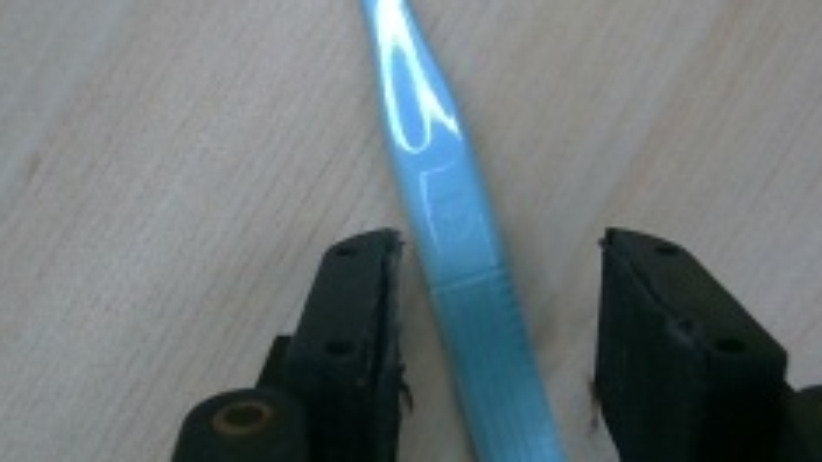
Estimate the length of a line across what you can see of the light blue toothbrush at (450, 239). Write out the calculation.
Real size ≈ 1.1 cm
Edges: (423, 247), (493, 227)
Size in the image = sqrt((493 - 423)^2 + (247 - 227)^2) = 73 px
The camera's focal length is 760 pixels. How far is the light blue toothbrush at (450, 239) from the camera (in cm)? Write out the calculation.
Depth = focal length * real size / size in the image = 760 * 1.1 / 73 = 11.5 cm
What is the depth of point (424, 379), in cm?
12.2
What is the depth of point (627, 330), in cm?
8.9
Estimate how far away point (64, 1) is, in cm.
12.1
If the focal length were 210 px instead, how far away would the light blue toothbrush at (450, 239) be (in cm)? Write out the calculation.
Depth = focal length * real size / size in the image = 210 * 1.1 / 73 = 3.2 cm
